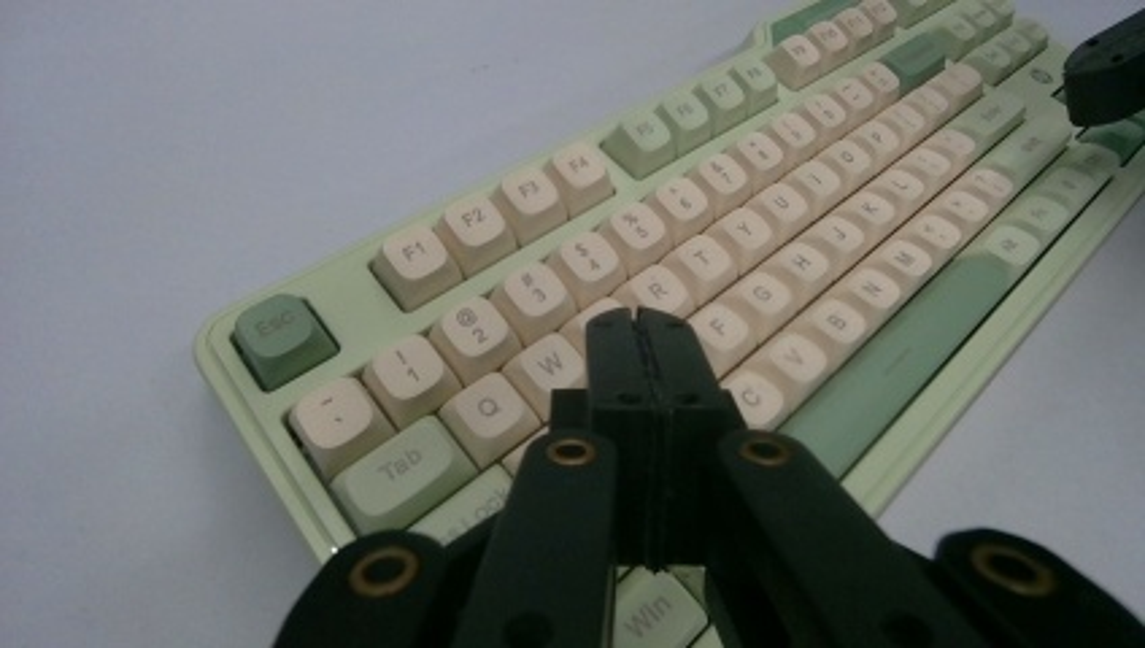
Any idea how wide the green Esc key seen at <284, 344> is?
About 1.9cm across.

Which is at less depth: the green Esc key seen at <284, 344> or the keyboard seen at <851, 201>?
the green Esc key

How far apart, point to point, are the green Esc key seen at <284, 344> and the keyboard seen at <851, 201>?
17.4cm or so.

